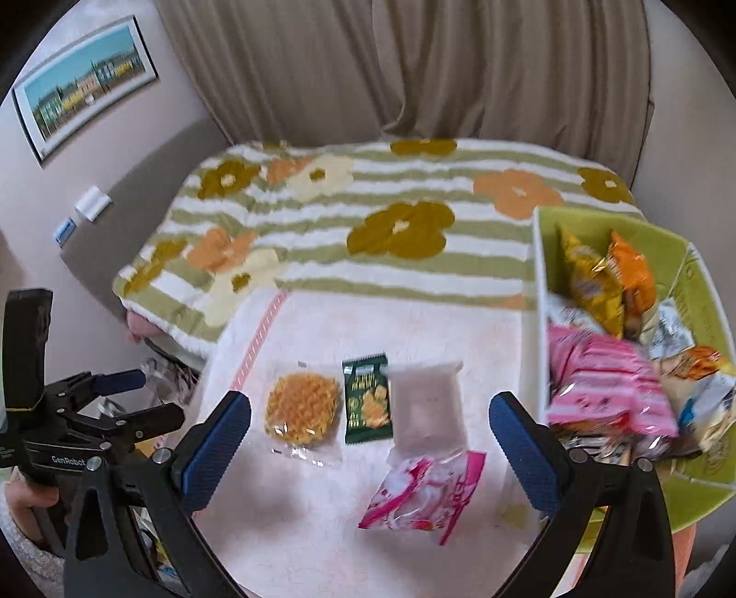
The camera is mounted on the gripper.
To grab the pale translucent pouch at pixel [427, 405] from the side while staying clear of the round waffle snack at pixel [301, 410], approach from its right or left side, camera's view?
right

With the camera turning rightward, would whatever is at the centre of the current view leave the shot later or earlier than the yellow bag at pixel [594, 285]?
earlier

